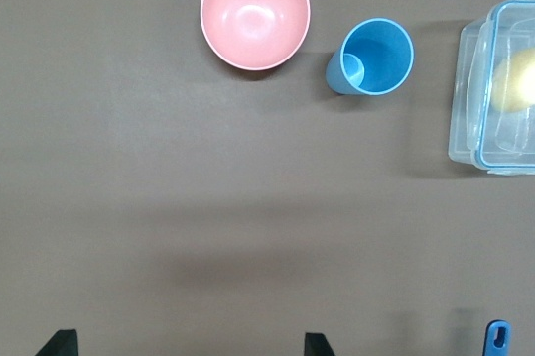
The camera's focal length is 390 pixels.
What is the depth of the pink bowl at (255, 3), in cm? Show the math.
True size ≈ 13.5 cm
Opposite edges: (200, 15), (309, 15)
Size in the image = 309 − 200 = 109 px
Depth = focal length × true size / size in the image = 390 × 13.5 / 109 = 48.3 cm
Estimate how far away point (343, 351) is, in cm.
59.2
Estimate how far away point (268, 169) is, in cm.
55.0
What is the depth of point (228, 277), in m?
0.571
